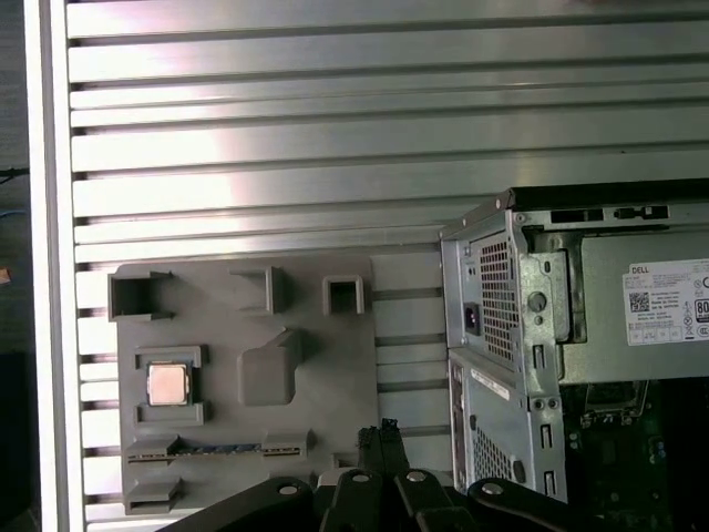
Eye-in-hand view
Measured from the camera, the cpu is 35.8 cm away.
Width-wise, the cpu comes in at 3.4 cm.
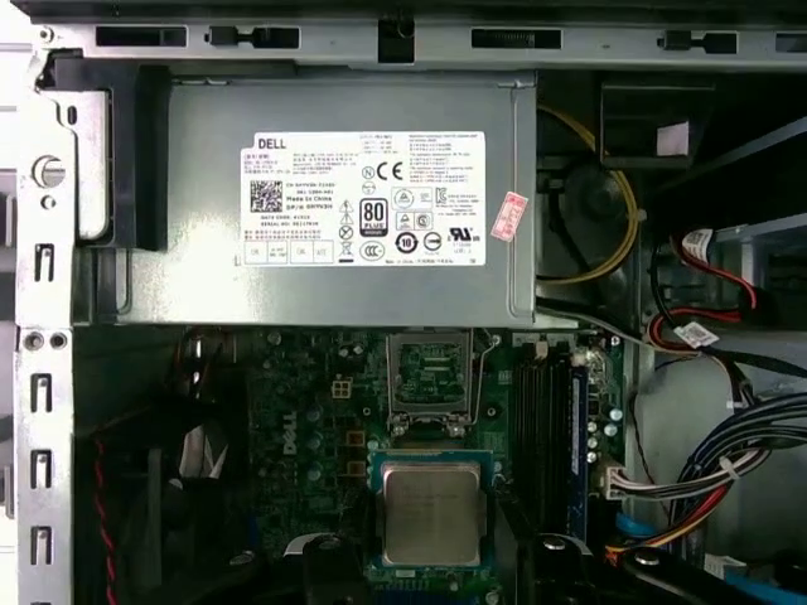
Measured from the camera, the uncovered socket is 30.1 cm away.
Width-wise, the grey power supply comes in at 7.9 cm.
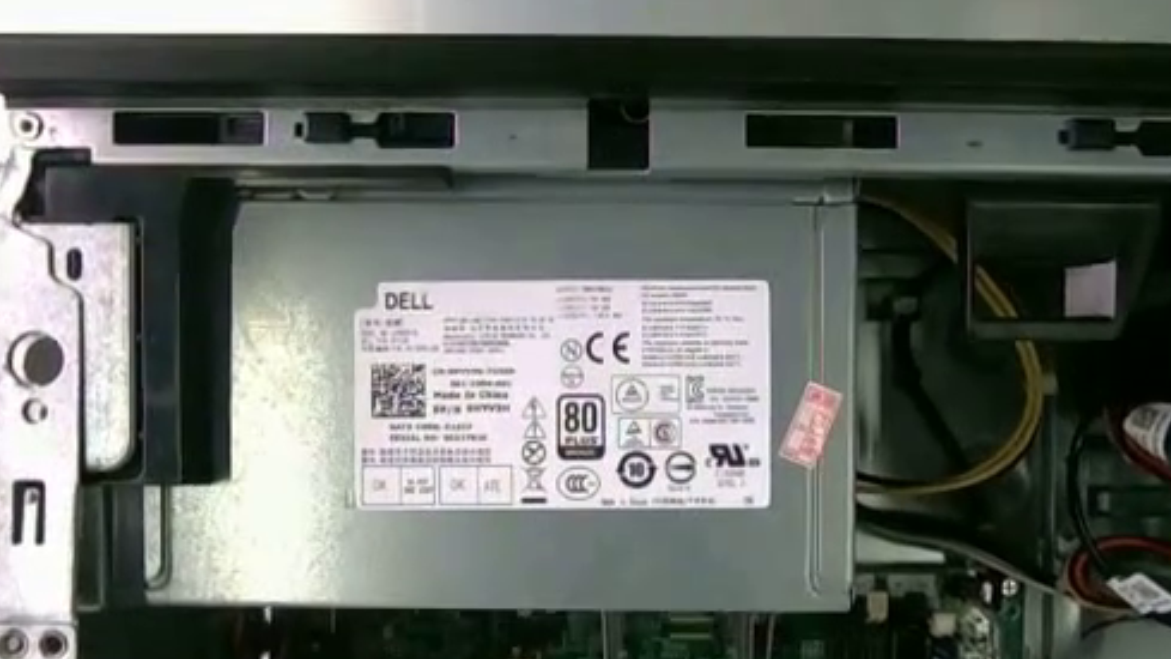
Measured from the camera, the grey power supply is 17.7 cm away.
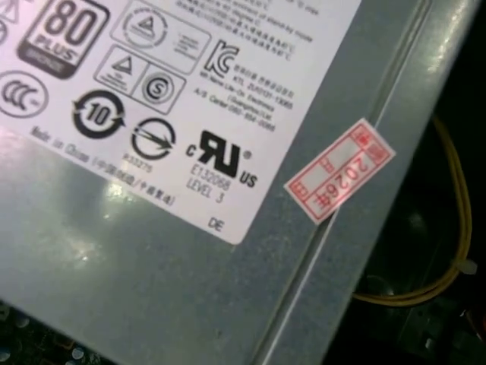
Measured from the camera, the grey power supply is 3.8 cm away.
